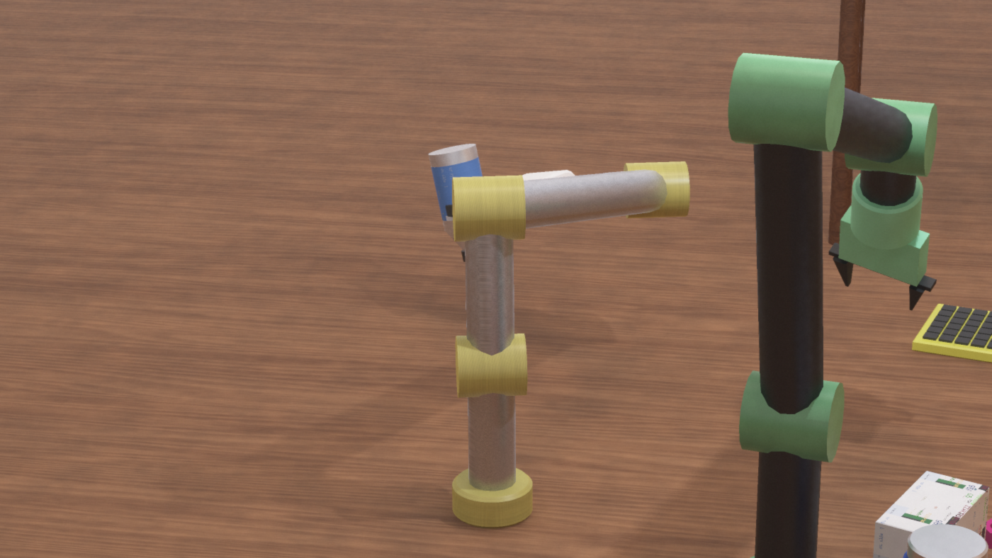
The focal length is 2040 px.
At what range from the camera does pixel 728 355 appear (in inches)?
95.22

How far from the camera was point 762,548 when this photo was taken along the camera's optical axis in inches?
72.25

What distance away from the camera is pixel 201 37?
3852mm

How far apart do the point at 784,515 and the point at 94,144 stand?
67.97 inches

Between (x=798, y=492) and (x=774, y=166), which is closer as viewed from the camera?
(x=774, y=166)

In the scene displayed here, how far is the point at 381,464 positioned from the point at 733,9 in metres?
2.083

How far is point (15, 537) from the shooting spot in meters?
2.016

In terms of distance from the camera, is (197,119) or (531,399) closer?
(531,399)

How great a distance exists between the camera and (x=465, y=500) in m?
2.018

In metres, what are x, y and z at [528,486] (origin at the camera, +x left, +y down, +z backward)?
(-0.033, 0.207, -2.034)

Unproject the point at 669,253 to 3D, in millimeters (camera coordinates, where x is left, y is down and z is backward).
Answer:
(-234, -35, -2745)

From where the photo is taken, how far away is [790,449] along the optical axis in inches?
70.03

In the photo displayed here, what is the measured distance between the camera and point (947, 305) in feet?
8.250

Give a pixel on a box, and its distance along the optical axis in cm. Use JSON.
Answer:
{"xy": [930, 508], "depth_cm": 189.4}

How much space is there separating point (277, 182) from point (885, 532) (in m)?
1.408

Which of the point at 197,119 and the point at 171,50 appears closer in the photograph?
the point at 197,119

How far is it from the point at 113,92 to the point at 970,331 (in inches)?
65.74

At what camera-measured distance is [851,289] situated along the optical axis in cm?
261.3
